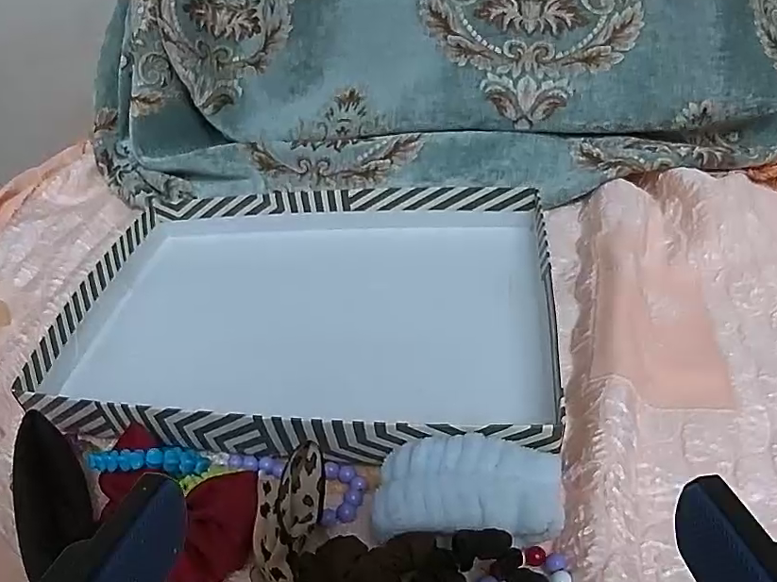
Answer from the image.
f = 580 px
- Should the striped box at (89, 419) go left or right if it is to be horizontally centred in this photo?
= right
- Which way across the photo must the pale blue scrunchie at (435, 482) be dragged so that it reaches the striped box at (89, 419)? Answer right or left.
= left
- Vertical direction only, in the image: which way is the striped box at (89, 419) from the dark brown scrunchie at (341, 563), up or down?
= up
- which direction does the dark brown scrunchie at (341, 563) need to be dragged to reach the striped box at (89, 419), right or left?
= left
